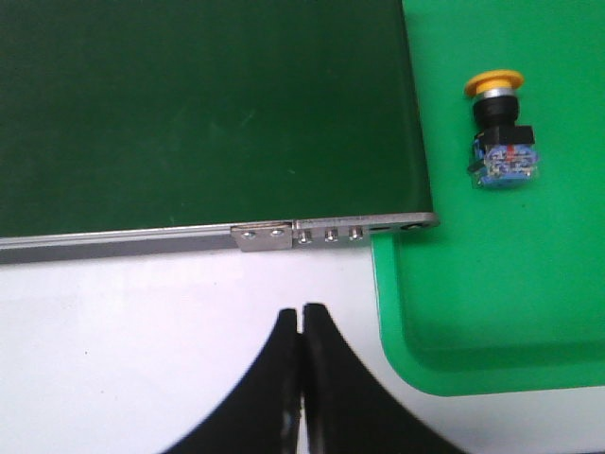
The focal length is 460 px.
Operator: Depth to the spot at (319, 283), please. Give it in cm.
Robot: Roughly 30.9 cm.
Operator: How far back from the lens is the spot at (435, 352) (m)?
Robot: Roughly 0.296 m.
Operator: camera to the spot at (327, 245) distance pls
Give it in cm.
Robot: Roughly 31.5 cm.
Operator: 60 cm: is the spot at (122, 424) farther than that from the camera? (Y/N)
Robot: N.
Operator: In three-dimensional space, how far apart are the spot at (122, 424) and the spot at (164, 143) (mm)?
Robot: Roughly 171 mm.
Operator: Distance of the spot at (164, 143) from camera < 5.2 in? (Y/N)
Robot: N.
